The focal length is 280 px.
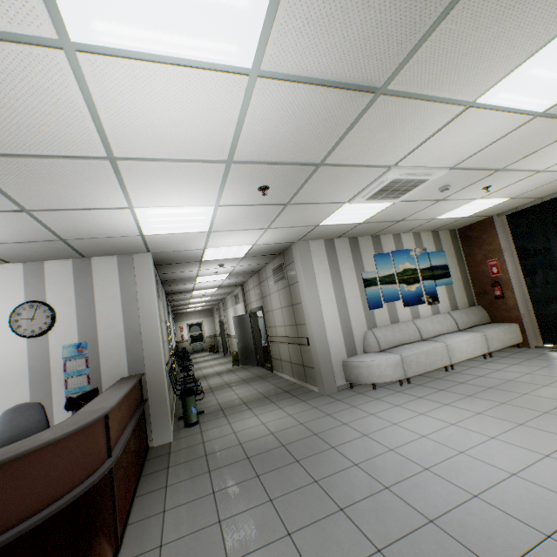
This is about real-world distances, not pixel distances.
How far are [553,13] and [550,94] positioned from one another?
43.3 inches

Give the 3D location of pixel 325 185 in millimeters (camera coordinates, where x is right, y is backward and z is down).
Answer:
(601, -3598, -1197)

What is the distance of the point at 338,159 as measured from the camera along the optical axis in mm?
3014

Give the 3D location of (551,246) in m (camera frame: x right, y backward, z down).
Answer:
(6.02, -6.14, -0.70)

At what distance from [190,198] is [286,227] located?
213cm

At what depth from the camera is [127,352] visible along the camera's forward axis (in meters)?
4.74

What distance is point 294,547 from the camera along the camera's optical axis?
2129 mm

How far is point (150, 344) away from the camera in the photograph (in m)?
4.84

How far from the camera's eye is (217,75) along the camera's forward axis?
1746mm

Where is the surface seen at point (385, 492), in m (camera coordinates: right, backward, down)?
(0.98, -2.56, 1.97)

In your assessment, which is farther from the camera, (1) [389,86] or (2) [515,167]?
(2) [515,167]

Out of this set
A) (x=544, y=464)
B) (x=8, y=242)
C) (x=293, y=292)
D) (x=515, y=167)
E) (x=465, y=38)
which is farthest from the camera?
(x=293, y=292)

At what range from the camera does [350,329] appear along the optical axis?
6219mm

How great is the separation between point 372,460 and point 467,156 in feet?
12.5

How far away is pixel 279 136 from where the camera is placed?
2.45 m

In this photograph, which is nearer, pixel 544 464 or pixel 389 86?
pixel 389 86

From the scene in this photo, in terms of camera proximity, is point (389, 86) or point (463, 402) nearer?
point (389, 86)

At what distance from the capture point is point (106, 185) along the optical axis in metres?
2.74

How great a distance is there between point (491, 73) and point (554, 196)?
18.3 feet

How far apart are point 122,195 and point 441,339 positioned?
655cm

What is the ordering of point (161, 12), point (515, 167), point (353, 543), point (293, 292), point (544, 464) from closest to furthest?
point (161, 12) < point (353, 543) < point (544, 464) < point (515, 167) < point (293, 292)

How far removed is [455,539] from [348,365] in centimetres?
382

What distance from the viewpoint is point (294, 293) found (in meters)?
6.65
